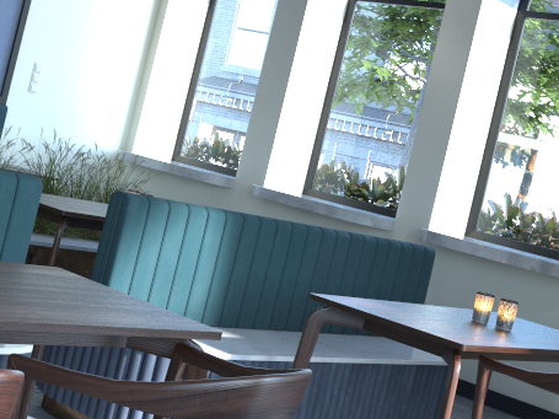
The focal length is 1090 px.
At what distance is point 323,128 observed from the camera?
883 centimetres

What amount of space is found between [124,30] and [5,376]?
795 cm

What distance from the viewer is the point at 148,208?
14.2 ft

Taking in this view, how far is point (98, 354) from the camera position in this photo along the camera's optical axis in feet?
14.1

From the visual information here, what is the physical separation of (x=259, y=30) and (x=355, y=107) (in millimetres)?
1347

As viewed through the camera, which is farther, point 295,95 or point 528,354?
point 295,95

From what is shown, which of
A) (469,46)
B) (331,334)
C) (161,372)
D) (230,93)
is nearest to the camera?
(161,372)

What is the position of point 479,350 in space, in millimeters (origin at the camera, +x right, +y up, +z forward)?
(681, -479, 3711)

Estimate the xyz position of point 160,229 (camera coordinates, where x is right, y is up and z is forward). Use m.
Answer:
(-0.47, -0.08, 4.38)

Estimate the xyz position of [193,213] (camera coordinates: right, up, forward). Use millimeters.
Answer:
(-352, -13, 4502)

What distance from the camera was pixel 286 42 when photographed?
28.1 ft

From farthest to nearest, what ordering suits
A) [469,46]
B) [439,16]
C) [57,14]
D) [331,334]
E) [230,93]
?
[230,93] > [57,14] > [439,16] > [469,46] > [331,334]

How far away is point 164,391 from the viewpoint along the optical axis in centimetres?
210

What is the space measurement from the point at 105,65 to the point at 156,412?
751 cm

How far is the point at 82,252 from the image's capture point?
641 centimetres

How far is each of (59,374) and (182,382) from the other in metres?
0.24

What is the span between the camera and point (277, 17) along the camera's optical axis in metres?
8.67

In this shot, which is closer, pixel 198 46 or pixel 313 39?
pixel 313 39

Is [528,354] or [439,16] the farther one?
[439,16]

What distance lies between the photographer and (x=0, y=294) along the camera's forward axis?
257 centimetres

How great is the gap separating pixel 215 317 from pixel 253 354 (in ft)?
1.52

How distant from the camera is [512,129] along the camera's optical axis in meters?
7.71

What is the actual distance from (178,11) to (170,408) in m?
7.88
